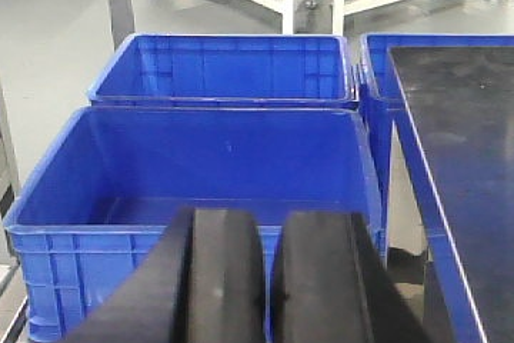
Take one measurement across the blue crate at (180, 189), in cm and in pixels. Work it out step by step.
Real size ≈ 49.0 cm
Endpoints: (13, 242), (363, 132)
Size in pixels = √((363 - 13)² + (242 - 132)²) = 367 px
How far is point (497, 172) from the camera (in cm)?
41.1
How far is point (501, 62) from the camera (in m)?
0.574
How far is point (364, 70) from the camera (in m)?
1.230
